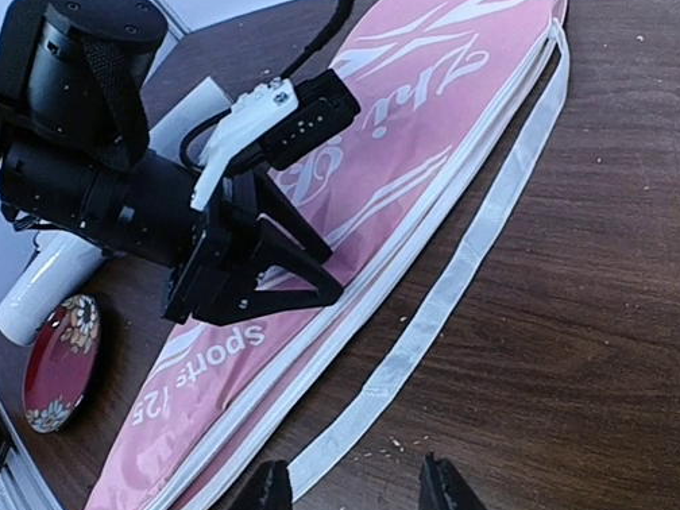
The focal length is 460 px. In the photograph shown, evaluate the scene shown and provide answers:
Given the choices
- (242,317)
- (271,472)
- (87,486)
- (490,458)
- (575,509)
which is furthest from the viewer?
(87,486)

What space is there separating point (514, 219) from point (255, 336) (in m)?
0.182

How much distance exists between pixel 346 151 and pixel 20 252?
66.4 cm

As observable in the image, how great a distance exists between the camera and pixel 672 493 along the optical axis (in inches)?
6.06

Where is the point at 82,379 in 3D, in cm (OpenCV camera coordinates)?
(-25.1, 12.4, 38.9)

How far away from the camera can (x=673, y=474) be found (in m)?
0.158

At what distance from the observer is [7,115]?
0.161m

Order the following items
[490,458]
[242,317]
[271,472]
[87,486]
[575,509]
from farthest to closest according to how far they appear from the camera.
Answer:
[87,486] → [242,317] → [490,458] → [575,509] → [271,472]

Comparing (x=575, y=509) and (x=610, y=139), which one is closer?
(x=575, y=509)

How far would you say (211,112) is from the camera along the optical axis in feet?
1.427

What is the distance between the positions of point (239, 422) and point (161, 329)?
14.4 centimetres

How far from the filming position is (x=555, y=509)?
180 mm

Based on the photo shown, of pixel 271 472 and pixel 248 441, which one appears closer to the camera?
pixel 271 472

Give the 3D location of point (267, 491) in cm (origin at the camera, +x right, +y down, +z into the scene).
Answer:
(-1.4, 4.6, 8.0)

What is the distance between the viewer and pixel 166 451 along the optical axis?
27.9cm

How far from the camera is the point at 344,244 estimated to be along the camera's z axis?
1.025 feet

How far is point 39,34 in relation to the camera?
0.142m

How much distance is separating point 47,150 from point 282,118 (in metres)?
0.118

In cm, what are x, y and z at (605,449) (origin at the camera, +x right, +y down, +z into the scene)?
(12.7, 9.6, 18.2)

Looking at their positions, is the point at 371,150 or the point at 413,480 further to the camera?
the point at 371,150

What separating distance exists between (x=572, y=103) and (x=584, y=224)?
10.4cm

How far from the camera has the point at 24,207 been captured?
0.637 ft

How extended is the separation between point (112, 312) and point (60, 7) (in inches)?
13.97
